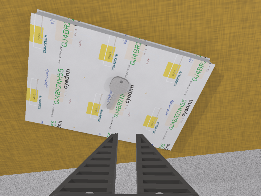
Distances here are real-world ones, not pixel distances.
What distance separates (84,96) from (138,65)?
0.277 feet

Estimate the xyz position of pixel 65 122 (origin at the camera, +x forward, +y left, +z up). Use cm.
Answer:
(31.5, 9.3, -3.5)

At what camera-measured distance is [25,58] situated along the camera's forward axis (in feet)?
0.94

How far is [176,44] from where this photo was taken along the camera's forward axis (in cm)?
28.0

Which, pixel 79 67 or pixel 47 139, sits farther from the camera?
pixel 47 139

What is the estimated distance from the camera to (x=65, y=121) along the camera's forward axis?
0.31m

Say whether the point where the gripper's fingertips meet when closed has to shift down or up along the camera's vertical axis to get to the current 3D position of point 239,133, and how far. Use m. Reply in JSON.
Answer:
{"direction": "down", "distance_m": 0.027}

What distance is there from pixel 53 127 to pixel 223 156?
1573 millimetres

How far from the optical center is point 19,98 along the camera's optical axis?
319mm

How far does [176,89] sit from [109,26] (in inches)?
4.53

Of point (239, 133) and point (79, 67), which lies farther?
point (239, 133)

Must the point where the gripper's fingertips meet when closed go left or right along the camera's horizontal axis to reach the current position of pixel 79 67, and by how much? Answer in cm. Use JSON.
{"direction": "left", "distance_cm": 6.0}

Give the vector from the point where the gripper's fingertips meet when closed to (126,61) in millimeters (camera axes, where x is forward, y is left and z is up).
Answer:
(98, 2, 74)

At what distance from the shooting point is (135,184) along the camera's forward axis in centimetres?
179.1

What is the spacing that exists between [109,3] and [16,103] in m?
0.20

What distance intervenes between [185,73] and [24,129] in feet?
0.85

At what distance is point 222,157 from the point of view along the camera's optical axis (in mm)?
1643

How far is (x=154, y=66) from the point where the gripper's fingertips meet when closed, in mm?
127

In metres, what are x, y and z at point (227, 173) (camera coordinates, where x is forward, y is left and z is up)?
(1.741, -0.759, -0.597)

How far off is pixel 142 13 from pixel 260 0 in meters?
0.14

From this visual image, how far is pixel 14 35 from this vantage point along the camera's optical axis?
0.27 m

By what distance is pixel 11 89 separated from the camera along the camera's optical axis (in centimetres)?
31.1

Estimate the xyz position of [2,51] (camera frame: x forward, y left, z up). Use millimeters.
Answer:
(282, 163, 59)

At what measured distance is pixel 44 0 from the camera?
25.1cm

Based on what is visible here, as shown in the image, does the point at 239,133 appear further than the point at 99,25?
Yes
